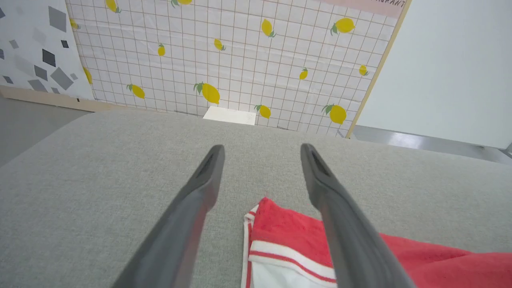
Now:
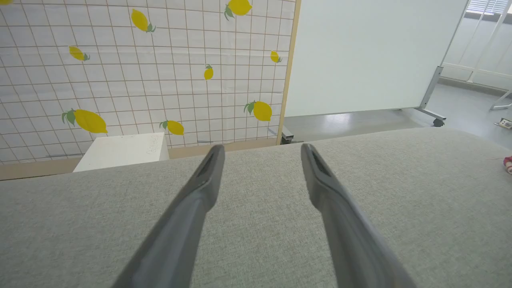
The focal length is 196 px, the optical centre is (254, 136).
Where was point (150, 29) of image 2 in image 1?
[272, 34]
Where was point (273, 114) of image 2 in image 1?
[346, 119]
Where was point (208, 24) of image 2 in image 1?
[315, 36]
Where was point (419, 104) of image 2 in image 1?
[506, 147]
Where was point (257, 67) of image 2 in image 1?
[344, 76]
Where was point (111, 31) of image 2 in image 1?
[245, 32]
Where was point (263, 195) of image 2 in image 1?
[350, 159]
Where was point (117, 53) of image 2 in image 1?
[244, 49]
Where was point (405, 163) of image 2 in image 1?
[452, 172]
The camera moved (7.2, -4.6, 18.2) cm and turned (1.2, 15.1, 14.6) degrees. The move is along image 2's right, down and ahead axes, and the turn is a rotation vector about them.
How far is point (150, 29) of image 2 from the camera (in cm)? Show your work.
Same point in image 1: (272, 34)
Lens distortion: small
Corrected for the turn = (272, 34) rotated by (-1.2, -15.1, -14.6) degrees = (194, 42)
Disparity in x = 194 - 150 = 44 px
Pixels from centre = 194 - 254 = -60 px
Depth = (focal length * move right - pixels from centre * move ahead) / disparity = (196 * 7.2 - (-60) * 18.2) / 44 = (1411.2 - (-1092)) / 44 = 2503.2 / 44 = 56.9 cm
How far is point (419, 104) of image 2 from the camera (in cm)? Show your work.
Same point in image 1: (506, 147)
Lens distortion: too large to triangulate
Depth: about 133.2 cm
